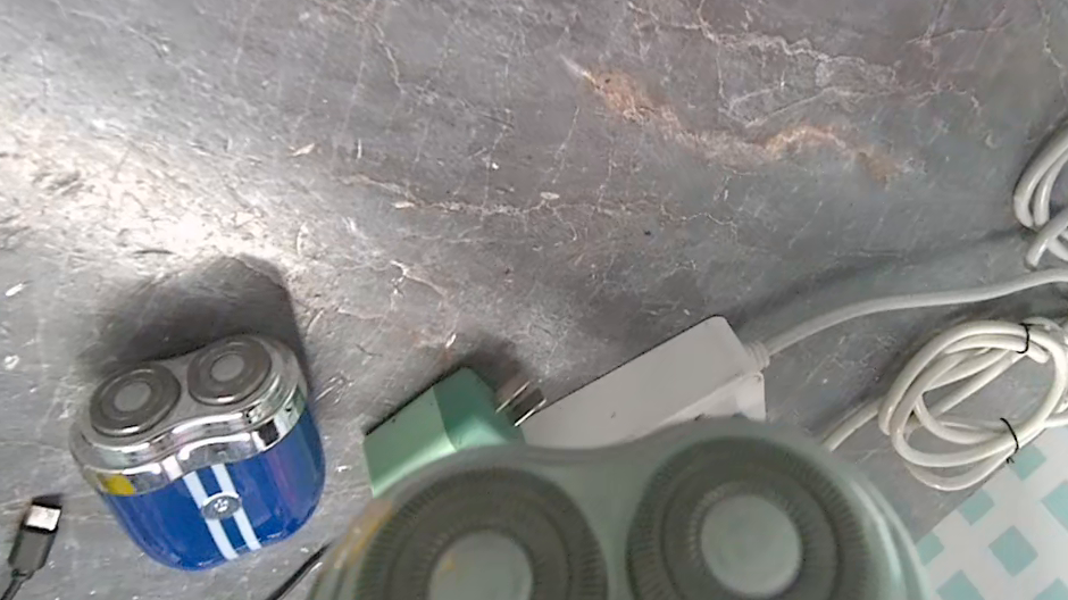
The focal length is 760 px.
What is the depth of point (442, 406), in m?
0.263
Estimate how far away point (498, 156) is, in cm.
22.8
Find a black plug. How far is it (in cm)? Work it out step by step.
Pixel: (36, 531)
Opposite edges: (22, 578), (47, 496)
Span in pixels = √((47 - 22)² + (578 - 496)²) = 86 px
Real span ≈ 2.7 cm
Distance from the camera = focal length · real span / span in pixels = 760 · 2.7 / 86 = 23.9 cm
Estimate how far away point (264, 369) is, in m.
0.207
